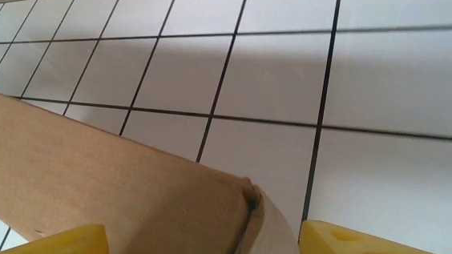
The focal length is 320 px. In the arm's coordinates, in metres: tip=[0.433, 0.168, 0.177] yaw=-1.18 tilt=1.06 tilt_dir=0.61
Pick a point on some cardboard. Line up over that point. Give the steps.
Cardboard: at (199, 241)
Going straight down, the gripper lands at: (203, 240)
Error right in the picture ≈ -0.001 m
Error up in the picture ≈ -0.001 m
Picture right, in the arm's axes = (cos(yaw), sin(yaw)) = (cos(-1.18), sin(-1.18)) = (0.381, -0.925)
Picture up, in the arm's axes = (-sin(yaw), cos(yaw)) = (0.925, 0.381)
Move = error right · picture right + error up · picture up = -0.001 · (0.381, -0.925) + (-0.001) · (0.925, 0.381) = (-0.001, 0.001) m
Goal = tip + move = (0.433, 0.168) + (-0.001, 0.001) = (0.432, 0.169) m
Length of the move = √((-0.001)² + 0.001²) = 0.001 m
Lined up before the move (within 0.02 m)? 0.001 < 0.02, so yes
